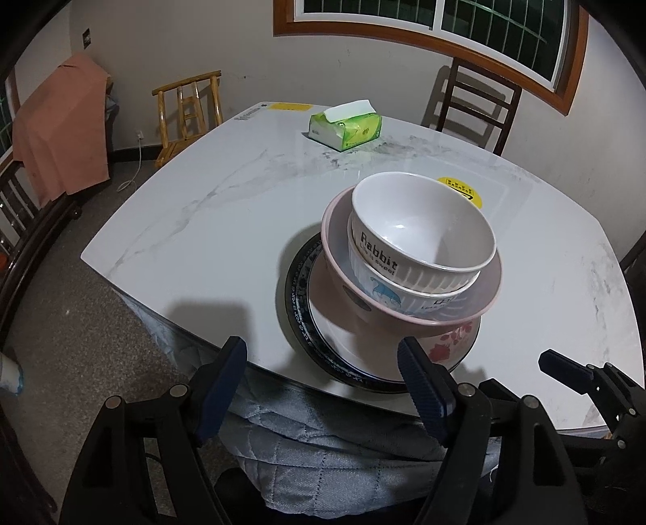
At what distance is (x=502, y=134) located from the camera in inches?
30.75

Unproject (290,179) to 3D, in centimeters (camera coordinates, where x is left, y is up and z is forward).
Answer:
(5.2, 15.5, 38.4)

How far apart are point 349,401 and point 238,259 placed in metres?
0.203

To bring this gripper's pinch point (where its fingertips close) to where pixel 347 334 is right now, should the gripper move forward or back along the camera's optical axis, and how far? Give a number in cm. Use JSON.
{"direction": "forward", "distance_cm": 6.6}

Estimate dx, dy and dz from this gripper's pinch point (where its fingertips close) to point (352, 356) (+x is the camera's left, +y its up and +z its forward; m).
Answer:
(-0.024, -0.028, 0.054)

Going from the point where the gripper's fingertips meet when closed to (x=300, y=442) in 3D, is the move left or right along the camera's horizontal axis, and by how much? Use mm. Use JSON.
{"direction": "left", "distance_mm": 23}

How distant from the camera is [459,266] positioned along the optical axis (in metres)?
0.185

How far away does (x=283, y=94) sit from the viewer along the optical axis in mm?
1058

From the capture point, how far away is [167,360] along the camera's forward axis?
0.765m

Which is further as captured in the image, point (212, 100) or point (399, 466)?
point (212, 100)

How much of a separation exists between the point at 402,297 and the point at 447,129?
1250mm

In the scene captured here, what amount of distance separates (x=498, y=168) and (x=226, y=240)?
65.5cm

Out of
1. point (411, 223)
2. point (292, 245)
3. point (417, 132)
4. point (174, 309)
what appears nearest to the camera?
point (411, 223)

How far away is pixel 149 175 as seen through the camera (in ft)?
4.738

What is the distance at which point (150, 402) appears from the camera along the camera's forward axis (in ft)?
0.203

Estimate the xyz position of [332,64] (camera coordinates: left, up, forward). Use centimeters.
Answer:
(-5.1, 101.1, 87.6)

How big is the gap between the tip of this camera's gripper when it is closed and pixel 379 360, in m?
0.079

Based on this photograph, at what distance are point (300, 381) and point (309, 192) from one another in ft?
0.886

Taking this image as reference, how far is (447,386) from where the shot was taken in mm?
73

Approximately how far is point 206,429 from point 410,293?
13.7cm

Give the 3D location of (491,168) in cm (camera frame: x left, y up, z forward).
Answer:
(-42.9, 26.9, 48.0)

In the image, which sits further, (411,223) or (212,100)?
(212,100)

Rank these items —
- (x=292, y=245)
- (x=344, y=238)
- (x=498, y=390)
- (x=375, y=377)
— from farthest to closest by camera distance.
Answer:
(x=292, y=245) → (x=344, y=238) → (x=375, y=377) → (x=498, y=390)

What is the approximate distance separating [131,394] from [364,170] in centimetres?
105.9

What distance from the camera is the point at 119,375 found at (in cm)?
69.1

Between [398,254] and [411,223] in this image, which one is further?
[411,223]

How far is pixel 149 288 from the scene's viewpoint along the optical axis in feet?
0.856
